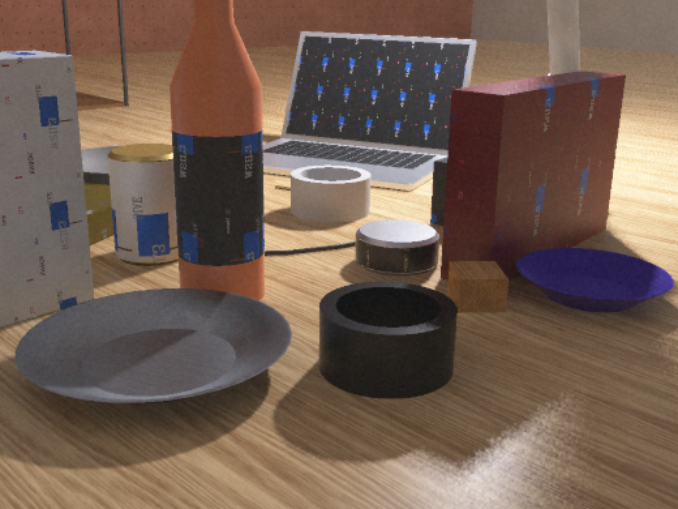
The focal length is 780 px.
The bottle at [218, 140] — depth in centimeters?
63.1
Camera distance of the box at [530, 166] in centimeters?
73.5
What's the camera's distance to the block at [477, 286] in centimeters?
67.2
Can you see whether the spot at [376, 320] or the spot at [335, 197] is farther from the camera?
spot at [335, 197]
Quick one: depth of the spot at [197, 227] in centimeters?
65.7
